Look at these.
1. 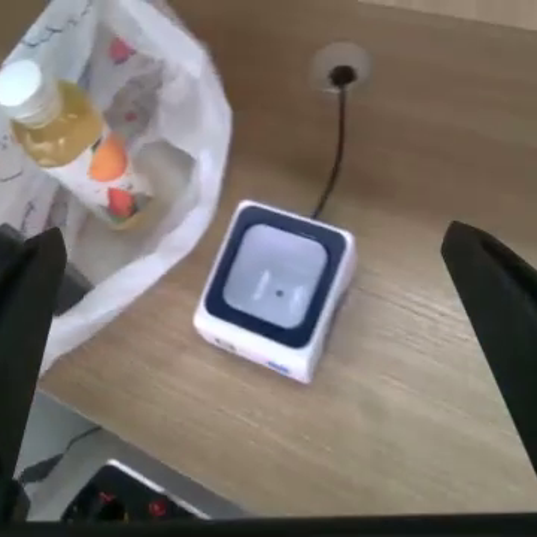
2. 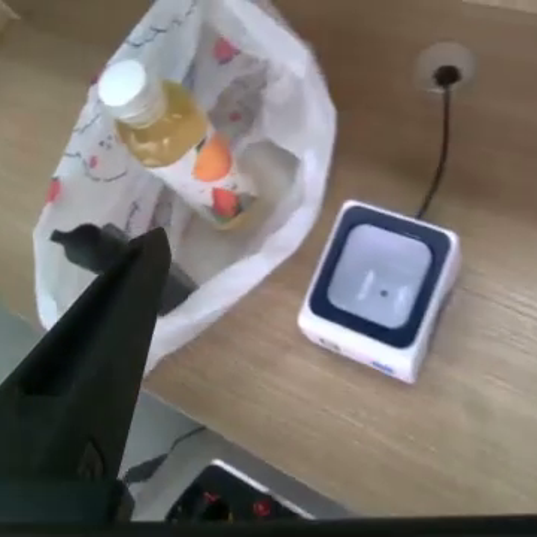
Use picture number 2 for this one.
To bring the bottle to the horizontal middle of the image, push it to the right.
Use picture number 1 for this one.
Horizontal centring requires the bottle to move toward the right.
